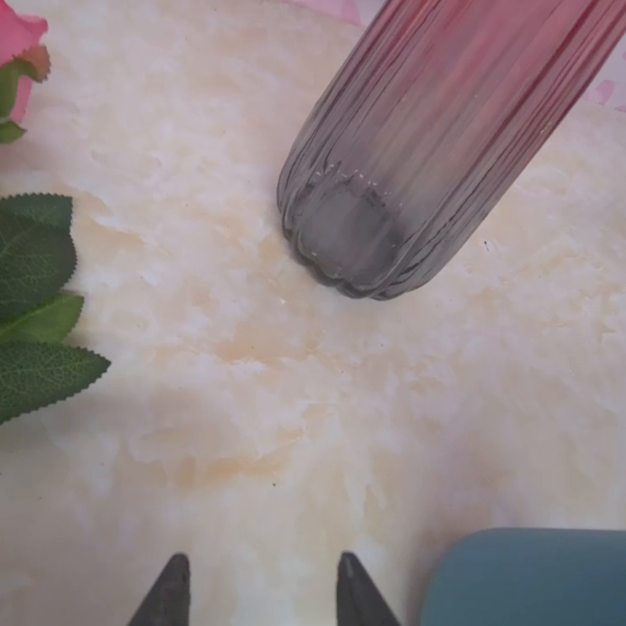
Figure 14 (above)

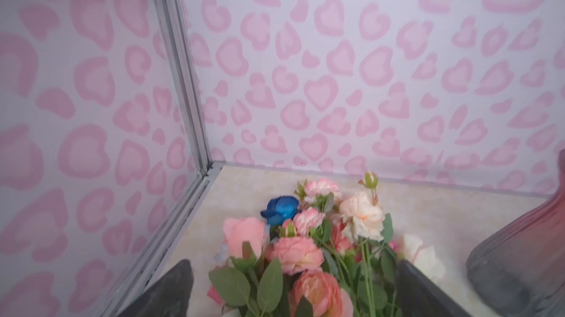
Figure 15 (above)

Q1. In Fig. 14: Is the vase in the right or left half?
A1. right

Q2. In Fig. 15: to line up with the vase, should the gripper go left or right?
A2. right

